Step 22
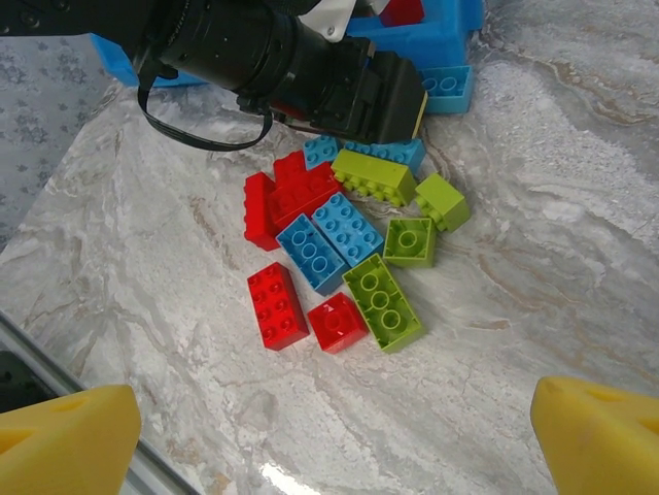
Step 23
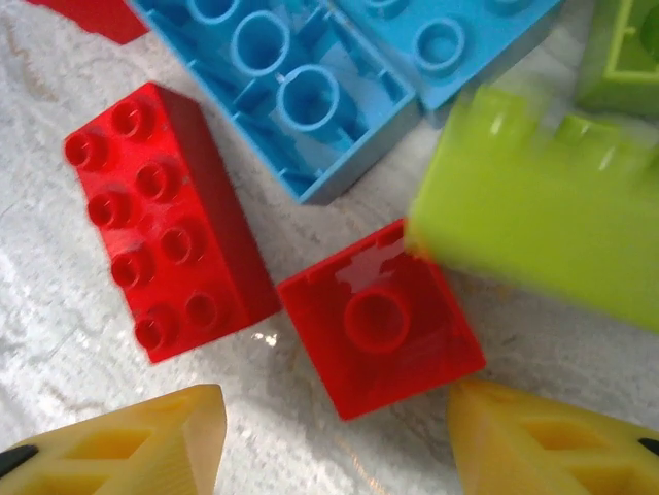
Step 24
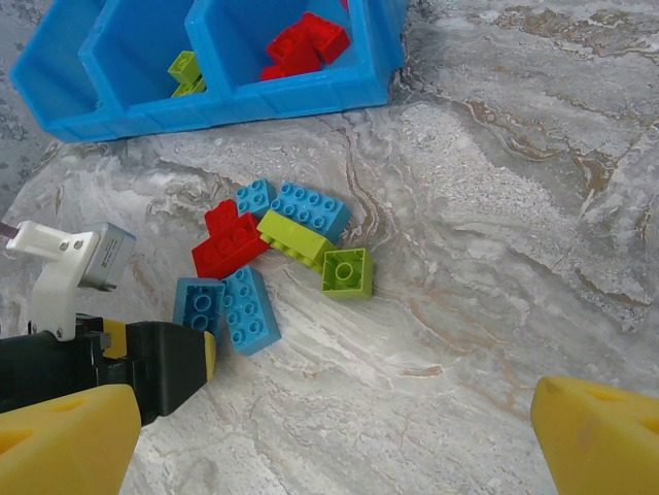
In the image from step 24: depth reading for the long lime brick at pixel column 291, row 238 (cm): 31
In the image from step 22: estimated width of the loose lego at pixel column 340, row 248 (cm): 3
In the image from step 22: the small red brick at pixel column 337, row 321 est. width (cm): 3
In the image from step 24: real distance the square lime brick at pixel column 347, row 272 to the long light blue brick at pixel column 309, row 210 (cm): 6
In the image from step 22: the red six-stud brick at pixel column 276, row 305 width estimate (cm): 3
